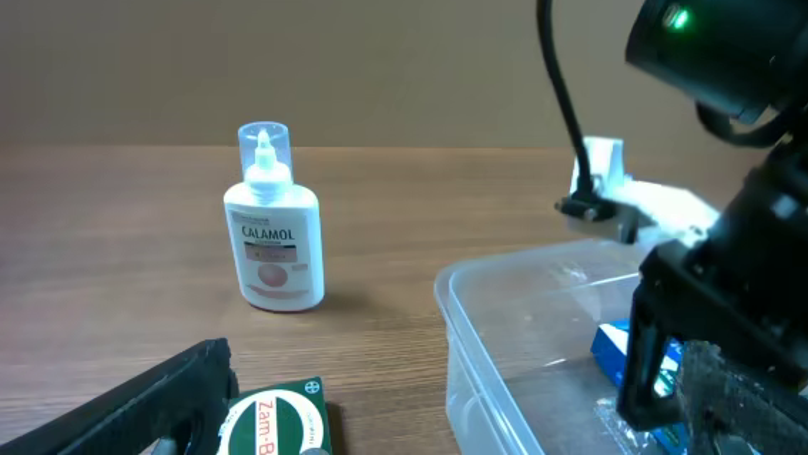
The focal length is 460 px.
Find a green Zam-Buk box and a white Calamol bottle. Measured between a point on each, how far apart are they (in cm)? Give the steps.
Green Zam-Buk box: pixel (278, 425), depth: about 23.6 cm
White Calamol bottle: pixel (274, 238), depth: about 30.6 cm
Gap across the image: about 9.5 cm
Depth gap = 30.6 - 23.6 = 7.0 cm
Straight-line distance = sqrt(gap across the image^2 + depth gap^2) = sqrt(9.5^2 + 7.0^2) = 11.8 cm
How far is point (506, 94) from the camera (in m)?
0.620
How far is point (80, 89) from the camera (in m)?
0.528
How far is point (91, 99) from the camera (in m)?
0.535
